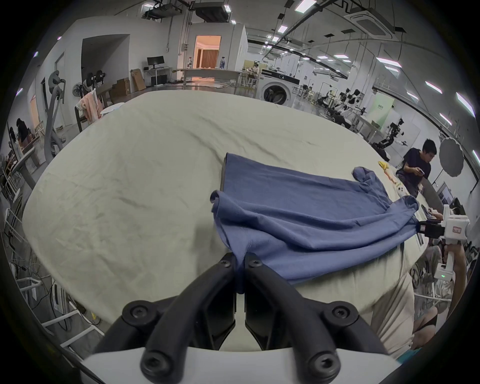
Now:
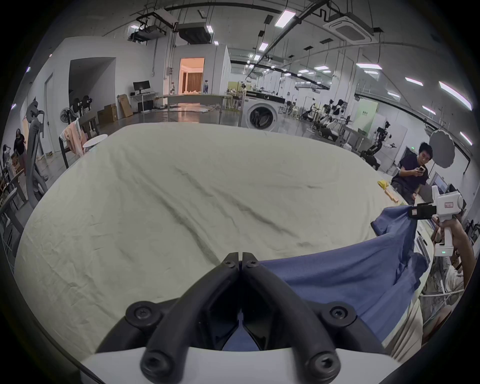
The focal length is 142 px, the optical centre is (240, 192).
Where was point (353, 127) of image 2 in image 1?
[367, 118]
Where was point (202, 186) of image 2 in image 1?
[221, 129]
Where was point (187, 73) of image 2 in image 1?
[202, 50]
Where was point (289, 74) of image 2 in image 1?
[308, 59]
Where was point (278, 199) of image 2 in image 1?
[281, 145]
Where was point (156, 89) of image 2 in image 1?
[171, 64]
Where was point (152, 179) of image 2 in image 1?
[180, 122]
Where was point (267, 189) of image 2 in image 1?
[273, 137]
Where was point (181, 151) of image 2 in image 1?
[203, 108]
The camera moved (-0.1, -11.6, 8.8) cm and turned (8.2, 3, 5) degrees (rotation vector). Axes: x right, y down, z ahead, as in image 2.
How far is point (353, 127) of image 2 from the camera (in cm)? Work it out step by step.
Same point in image 1: (367, 118)
Lens distortion: too large to triangulate
Estimated depth ~ 388.8 cm
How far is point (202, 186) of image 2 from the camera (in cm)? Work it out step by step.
Same point in image 1: (221, 129)
Lens distortion: too large to triangulate
Estimated depth ~ 34.0 cm
